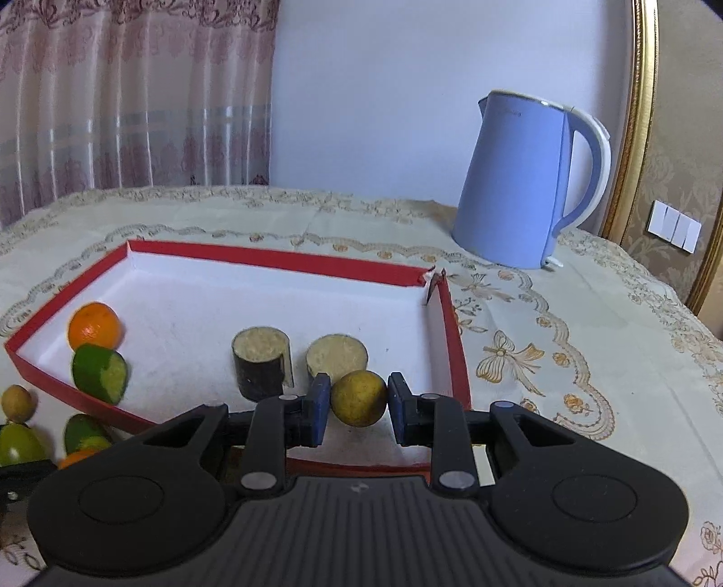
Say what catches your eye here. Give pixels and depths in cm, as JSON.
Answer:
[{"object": "yellow fruit", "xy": [359, 398], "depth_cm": 13.4}, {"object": "red tray", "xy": [271, 258], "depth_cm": 29.4}]

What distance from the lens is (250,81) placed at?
42.00 inches

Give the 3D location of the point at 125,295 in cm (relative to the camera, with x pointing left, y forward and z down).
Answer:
(22.2, 26.7, -0.5)

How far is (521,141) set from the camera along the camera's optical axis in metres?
0.351

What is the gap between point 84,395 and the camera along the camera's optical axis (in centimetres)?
13.1

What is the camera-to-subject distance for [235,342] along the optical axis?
18.8 cm

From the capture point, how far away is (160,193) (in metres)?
0.559

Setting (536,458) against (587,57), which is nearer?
(536,458)

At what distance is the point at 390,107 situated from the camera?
0.986 m

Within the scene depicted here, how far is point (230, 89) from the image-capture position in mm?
1016

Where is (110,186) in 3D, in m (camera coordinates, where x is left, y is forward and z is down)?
(0.773, 0.801, -0.355)

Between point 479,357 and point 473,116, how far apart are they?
35.86 inches

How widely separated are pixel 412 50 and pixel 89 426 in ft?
3.836

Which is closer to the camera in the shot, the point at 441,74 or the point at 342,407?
the point at 342,407

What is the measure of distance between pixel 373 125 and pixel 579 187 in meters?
0.695

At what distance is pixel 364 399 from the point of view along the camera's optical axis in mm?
134

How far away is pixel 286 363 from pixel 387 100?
1.059 meters

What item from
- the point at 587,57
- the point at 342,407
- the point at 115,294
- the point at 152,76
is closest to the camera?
the point at 342,407
